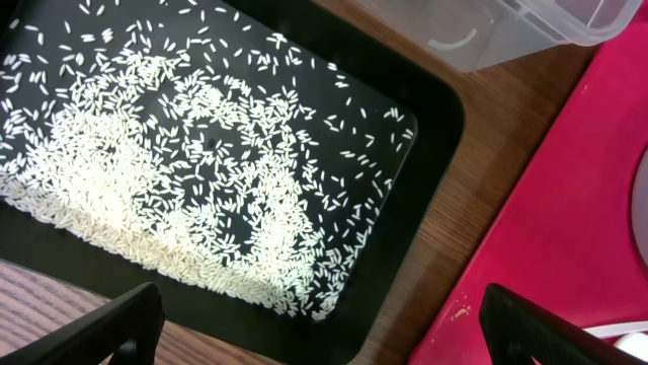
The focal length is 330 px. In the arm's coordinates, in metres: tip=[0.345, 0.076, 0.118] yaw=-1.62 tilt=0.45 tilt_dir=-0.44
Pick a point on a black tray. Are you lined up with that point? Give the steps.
Black tray: pixel (298, 341)
Going straight down, the gripper lands at: (288, 226)
Offset right in the picture ~ 0.006 m
Offset up in the picture ~ -0.073 m
Picture right, in the arm's axes = (cos(yaw), sin(yaw)) = (cos(-1.62), sin(-1.62)) = (-0.049, -0.999)
Picture up, in the arm's axes = (-sin(yaw), cos(yaw)) = (0.999, -0.049)
Move = offset right * picture right + offset up * picture up = 0.006 * (-0.049, -0.999) + (-0.073) * (0.999, -0.049) = (-0.073, -0.002) m
Target = tip + move = (0.345, 0.076) + (-0.073, -0.002) = (0.272, 0.074) m
Length of the move = sqrt((-0.073)**2 + (-0.002)**2) = 0.073 m
Lined up (within 0.02 m)? 0.073 >= 0.02, so no
